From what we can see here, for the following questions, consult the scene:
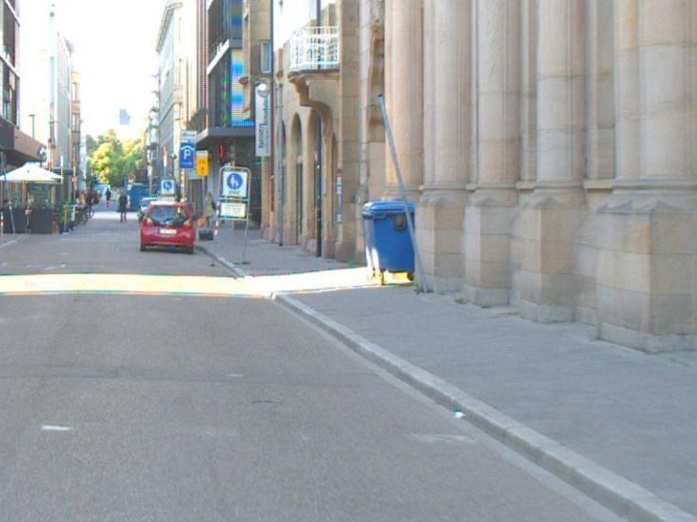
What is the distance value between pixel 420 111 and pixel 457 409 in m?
16.0

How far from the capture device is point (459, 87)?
959 inches

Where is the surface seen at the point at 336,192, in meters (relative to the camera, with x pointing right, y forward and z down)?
(-0.29, 37.68, -1.58)

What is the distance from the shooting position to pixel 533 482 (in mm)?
9119

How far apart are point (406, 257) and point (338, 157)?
1160 cm

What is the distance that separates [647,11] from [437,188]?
993 cm

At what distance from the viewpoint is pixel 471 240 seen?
2199cm

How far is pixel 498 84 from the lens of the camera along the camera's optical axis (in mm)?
21380

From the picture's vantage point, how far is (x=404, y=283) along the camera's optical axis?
85.5 ft

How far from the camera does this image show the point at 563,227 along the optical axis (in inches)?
722

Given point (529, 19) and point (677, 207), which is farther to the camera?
point (529, 19)

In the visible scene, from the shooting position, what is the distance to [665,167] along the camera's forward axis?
1487 centimetres

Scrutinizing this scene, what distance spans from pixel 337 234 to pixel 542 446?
2776 cm

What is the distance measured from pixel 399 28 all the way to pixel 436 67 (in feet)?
10.4

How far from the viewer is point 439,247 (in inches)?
956

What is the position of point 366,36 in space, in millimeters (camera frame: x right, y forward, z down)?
(392, 34521, -4753)

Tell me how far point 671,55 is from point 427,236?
10.5 metres

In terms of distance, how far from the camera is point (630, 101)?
15601mm

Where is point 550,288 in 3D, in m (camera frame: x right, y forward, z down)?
(2.29, 18.32, 0.29)
